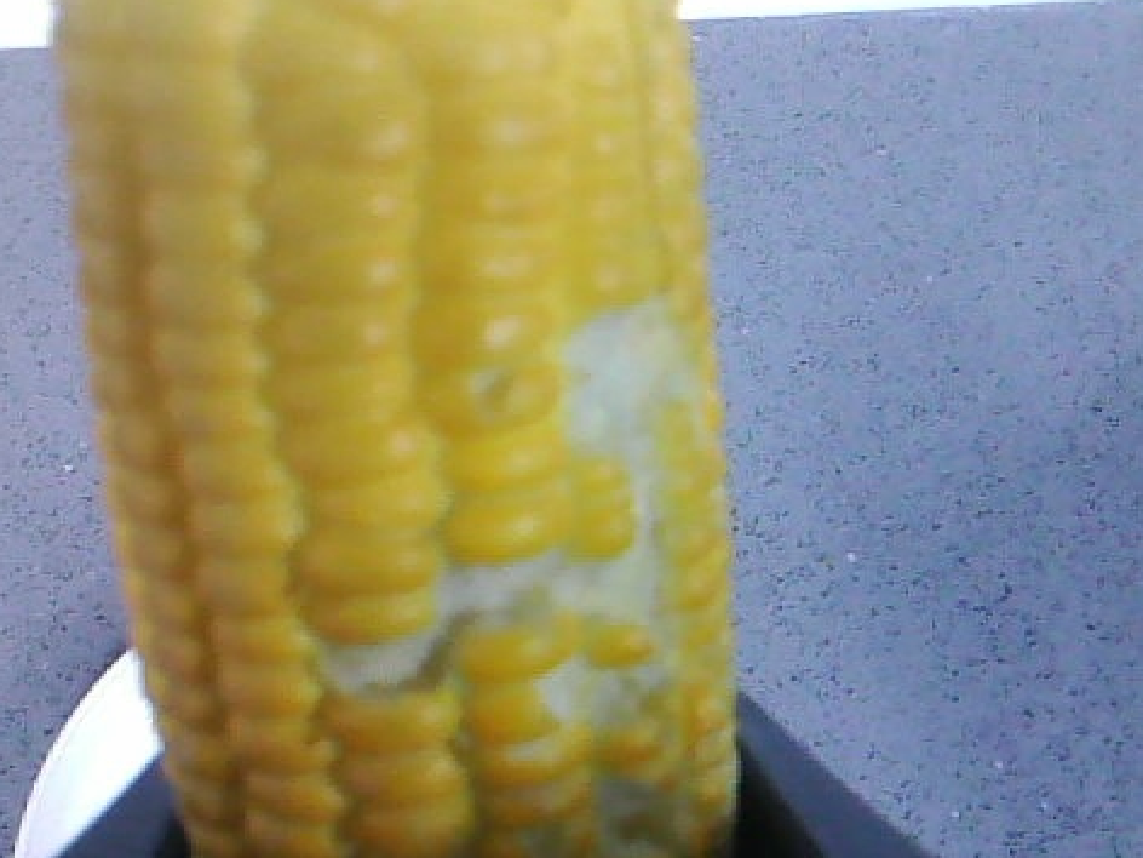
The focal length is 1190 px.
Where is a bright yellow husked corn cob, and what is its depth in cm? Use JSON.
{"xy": [388, 224], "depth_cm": 7.4}
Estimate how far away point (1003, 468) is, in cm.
44.9
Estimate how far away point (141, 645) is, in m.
0.091
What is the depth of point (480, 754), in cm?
8.6
